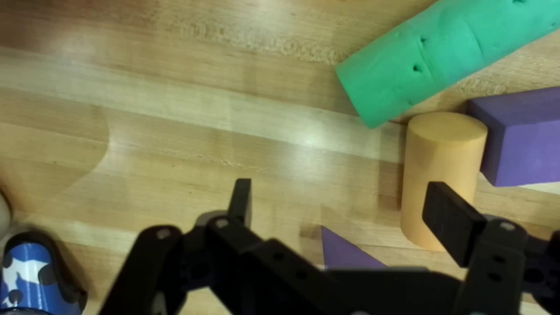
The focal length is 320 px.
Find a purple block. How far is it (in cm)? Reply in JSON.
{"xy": [531, 147], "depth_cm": 15.1}
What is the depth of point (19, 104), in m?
0.20
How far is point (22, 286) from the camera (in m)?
0.23
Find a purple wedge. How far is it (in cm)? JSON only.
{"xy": [344, 253], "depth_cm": 22.5}
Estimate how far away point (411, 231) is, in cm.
18.8
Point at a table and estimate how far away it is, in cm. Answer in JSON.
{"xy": [174, 144], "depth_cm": 21.0}
